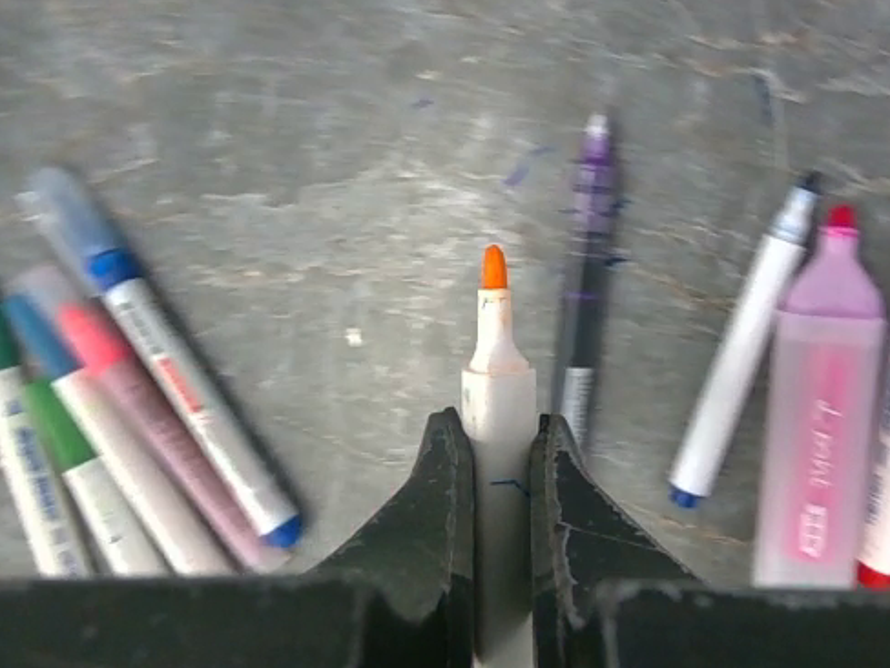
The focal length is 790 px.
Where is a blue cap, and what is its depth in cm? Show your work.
Position in the image: (30, 325)
Edge pixels: (7, 296), (67, 374)
Apparent size = √((67 − 7)² + (374 − 296)²) = 98 px
Physical size ≈ 3.1 cm
Distance = focal length × physical size ÷ apparent size = 790 × 3.1 ÷ 98 = 25.0 cm
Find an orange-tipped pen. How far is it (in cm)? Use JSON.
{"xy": [491, 276], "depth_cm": 14.0}
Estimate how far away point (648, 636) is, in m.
0.033
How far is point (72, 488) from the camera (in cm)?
26.3
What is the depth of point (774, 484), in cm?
19.1
